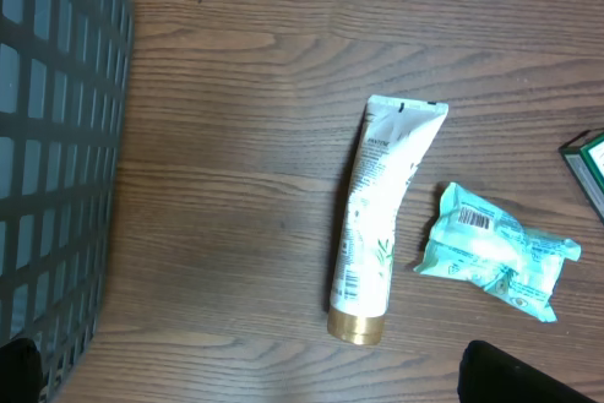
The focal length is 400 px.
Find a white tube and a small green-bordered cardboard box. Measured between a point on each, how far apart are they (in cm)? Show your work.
White tube: pixel (402, 124), depth: about 30.9 cm
Small green-bordered cardboard box: pixel (598, 154), depth: about 32.0 cm
Offset in the image plane: about 16.6 cm
Depth offset = 32.0 - 30.9 = 1.1 cm
Straight-line distance = sqrt(offset in the image plane^2 + depth offset^2) = sqrt(16.6^2 + 1.1^2) = 16.6 cm
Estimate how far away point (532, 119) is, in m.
0.35
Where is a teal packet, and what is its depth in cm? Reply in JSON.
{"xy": [491, 252], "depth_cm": 32.2}
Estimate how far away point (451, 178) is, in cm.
35.8
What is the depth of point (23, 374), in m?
0.08
